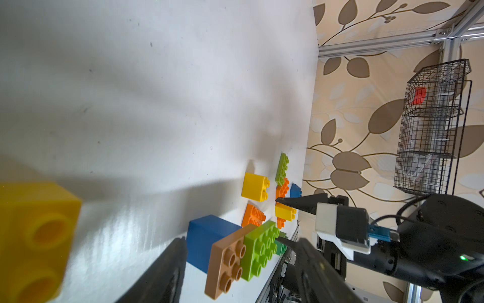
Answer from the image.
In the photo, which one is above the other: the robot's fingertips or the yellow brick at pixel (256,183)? the yellow brick at pixel (256,183)
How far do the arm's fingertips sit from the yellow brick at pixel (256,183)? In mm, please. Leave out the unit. 132
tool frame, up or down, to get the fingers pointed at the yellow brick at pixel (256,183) down
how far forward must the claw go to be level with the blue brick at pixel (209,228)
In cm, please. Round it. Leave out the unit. 4
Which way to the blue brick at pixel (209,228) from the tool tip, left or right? left
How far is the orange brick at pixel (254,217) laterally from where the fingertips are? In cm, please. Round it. right by 2
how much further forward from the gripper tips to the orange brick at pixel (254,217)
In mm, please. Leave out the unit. 124
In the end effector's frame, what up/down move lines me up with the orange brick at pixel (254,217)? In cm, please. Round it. down by 11
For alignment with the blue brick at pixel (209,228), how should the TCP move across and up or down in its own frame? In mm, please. left by 27, then down by 32
